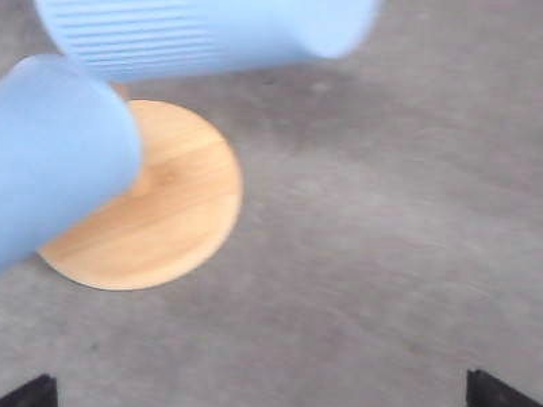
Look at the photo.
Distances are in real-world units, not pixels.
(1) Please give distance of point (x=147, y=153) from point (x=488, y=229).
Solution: 24.5 cm
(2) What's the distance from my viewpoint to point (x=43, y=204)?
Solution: 26.5 cm
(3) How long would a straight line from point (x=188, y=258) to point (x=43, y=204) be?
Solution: 14.9 cm
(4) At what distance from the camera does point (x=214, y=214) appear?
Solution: 41.7 cm
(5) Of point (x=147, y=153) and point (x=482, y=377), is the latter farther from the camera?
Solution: no
